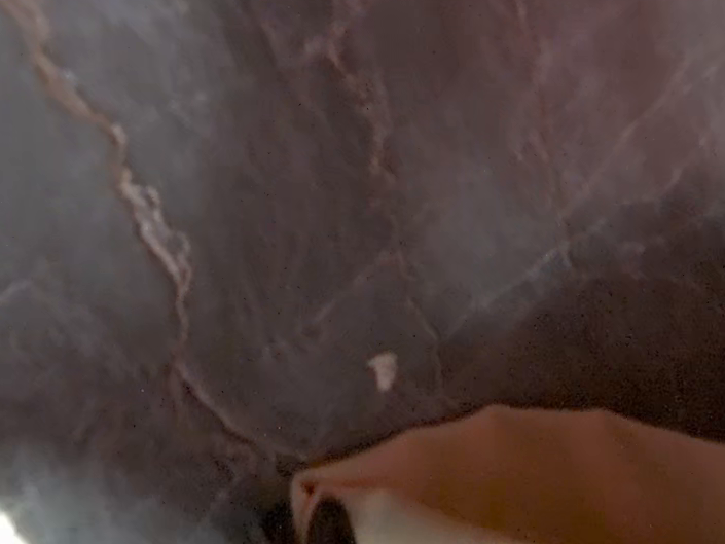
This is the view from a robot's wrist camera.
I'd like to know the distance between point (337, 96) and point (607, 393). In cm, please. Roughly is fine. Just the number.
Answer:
7
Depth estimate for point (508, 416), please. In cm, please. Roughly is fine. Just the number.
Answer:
11
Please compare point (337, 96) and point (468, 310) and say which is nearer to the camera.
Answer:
point (337, 96)
